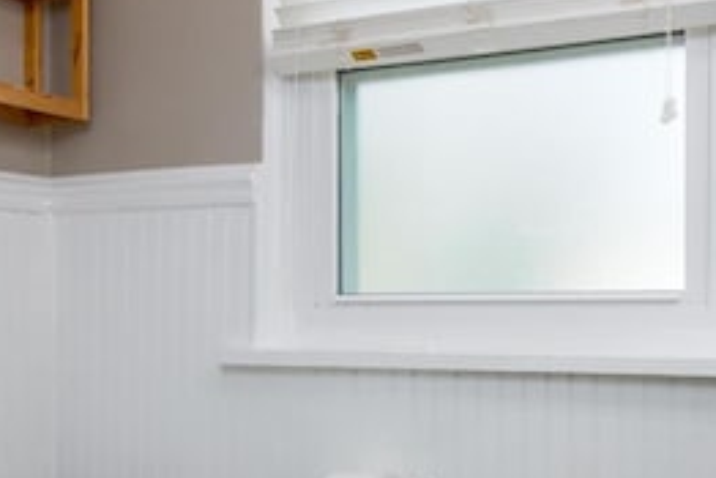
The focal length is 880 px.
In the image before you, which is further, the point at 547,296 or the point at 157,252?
the point at 157,252

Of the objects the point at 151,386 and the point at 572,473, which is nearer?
the point at 572,473

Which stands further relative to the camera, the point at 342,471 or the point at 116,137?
the point at 116,137

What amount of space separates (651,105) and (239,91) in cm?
77

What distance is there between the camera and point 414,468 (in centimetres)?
148

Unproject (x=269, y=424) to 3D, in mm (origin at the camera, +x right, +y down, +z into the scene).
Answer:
(-157, 346, 1643)

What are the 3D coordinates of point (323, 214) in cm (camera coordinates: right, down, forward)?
(-6, -4, 170)

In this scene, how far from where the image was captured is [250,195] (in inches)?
67.1

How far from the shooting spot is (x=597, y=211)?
146cm

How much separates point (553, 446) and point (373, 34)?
0.78 metres

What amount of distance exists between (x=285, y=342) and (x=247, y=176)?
1.04 feet

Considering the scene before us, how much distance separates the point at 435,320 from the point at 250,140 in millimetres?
496

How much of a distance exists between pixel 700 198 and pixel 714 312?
0.60 feet

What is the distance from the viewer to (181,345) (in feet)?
5.77

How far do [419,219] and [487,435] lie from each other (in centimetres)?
44

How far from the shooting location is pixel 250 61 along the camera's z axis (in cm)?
174

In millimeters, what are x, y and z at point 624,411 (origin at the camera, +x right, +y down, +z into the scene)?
(412, 266, 1291)

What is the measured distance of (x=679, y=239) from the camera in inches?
53.9

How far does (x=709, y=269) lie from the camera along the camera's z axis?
131 centimetres

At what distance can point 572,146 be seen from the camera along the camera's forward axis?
58.7 inches

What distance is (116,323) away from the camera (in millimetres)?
1845
